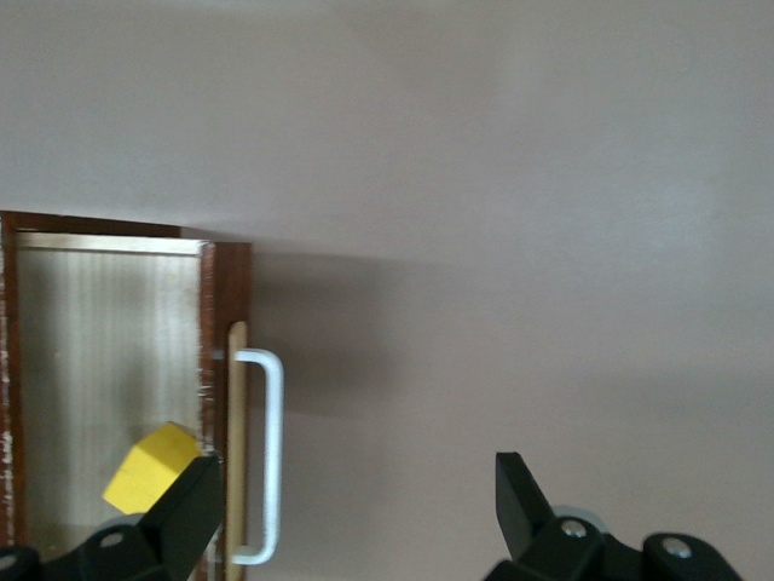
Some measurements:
What's the camera depth reading for the yellow block? Answer: Approximately 340 mm
From the jaws, how far left or right is the yellow block? Answer: 154 mm to the left
